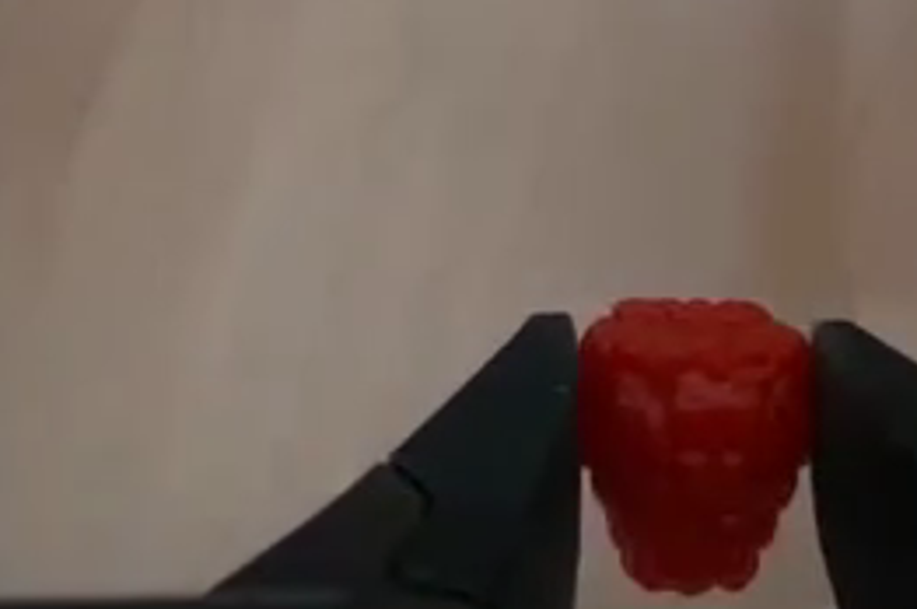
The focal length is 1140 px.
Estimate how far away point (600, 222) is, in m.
0.176
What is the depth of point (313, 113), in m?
0.179
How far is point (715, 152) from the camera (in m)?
0.187
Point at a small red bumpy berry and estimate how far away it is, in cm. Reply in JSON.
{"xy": [691, 365], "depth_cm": 10.1}
